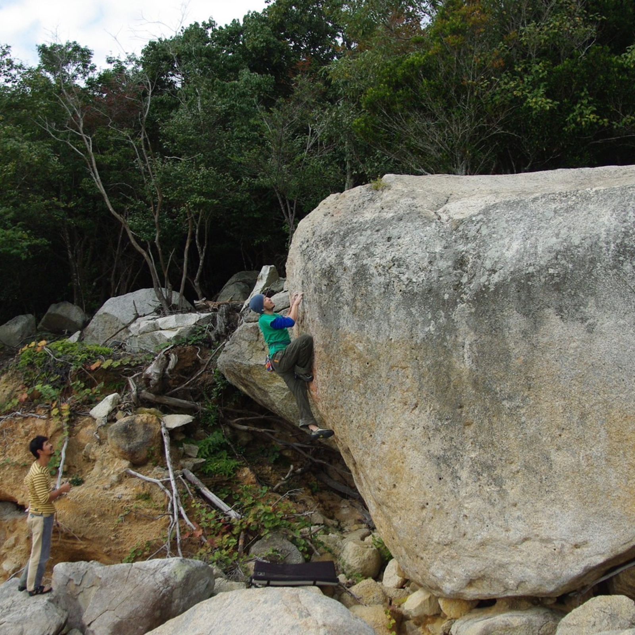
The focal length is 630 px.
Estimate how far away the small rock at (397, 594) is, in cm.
668.4
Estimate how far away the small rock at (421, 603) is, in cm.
616.0
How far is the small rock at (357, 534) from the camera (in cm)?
825.8
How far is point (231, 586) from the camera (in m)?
6.89
